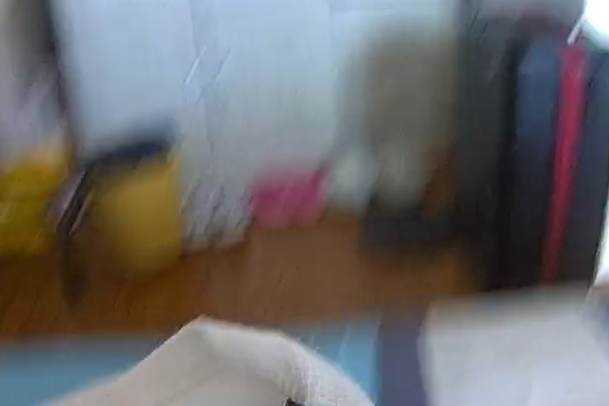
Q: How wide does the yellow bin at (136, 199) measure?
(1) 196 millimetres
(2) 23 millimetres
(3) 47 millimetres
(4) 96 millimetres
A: 1
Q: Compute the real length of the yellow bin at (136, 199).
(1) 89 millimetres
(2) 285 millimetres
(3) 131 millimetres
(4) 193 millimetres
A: 2
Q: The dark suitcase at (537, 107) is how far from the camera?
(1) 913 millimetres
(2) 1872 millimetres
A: 1
